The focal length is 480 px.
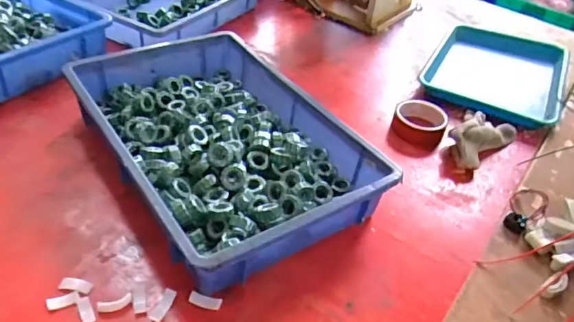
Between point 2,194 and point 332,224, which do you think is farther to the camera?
point 2,194

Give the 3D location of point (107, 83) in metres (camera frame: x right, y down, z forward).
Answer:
(-0.281, -0.122, 0.746)

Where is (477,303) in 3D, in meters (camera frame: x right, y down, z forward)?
(0.214, 0.161, 0.535)

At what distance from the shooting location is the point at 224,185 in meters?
0.582

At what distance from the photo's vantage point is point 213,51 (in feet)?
2.733

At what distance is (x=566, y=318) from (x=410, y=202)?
0.745 feet

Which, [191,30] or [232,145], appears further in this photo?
[191,30]

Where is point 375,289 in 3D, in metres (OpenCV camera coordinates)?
(0.102, 0.149, 0.553)

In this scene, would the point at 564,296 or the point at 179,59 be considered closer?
the point at 564,296

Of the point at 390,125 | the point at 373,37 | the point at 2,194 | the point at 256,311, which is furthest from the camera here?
the point at 373,37

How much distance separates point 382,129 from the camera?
0.799 metres

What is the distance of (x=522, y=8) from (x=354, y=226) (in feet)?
6.942

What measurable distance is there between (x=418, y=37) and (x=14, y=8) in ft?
2.712

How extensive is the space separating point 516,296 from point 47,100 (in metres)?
0.739

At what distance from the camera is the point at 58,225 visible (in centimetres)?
58.2

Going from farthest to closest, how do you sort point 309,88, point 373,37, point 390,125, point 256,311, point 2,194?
point 373,37 > point 309,88 > point 390,125 > point 2,194 > point 256,311

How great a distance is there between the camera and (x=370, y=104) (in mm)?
853

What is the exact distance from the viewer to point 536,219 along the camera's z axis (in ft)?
2.032

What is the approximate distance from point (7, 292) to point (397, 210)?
0.475m

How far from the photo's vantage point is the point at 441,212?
2.147 ft

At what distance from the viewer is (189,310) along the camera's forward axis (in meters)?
0.501

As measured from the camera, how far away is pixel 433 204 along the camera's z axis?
2.187ft

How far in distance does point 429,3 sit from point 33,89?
0.986 meters
